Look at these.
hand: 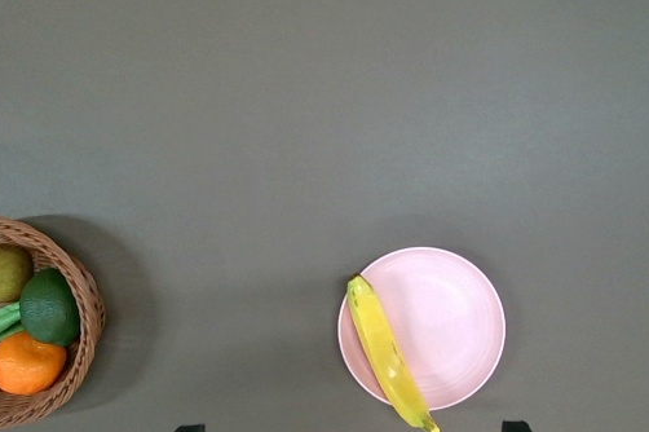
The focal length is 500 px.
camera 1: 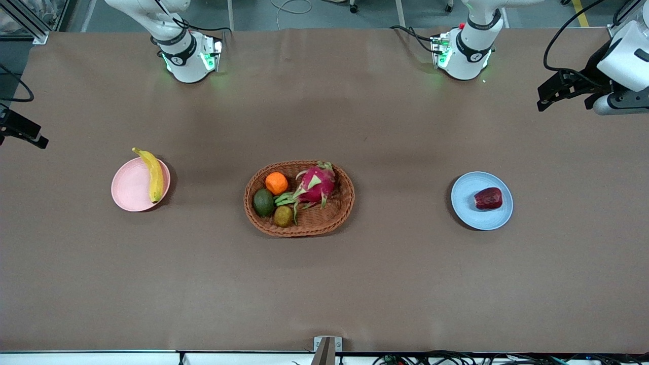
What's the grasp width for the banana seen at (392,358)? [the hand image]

0.038 meters.

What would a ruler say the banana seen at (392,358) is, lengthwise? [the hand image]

0.183 meters.

